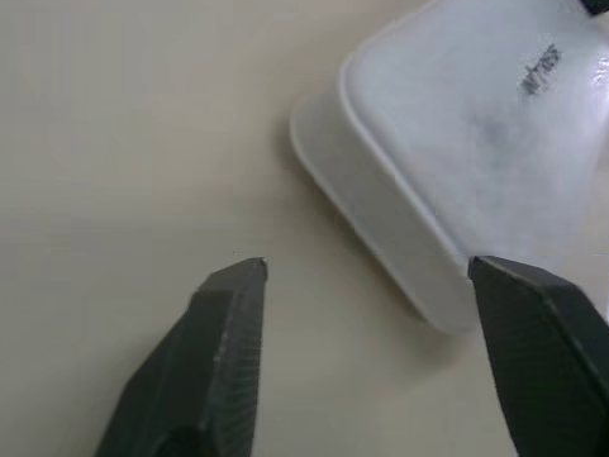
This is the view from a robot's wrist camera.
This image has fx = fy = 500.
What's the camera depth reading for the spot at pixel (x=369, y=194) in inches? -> 5in.
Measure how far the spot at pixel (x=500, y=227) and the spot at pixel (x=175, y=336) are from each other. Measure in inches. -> 4in.
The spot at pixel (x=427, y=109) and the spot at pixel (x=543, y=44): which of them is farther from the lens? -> The spot at pixel (x=543, y=44).
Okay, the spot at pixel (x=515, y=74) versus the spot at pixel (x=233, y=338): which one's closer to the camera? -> The spot at pixel (x=233, y=338).
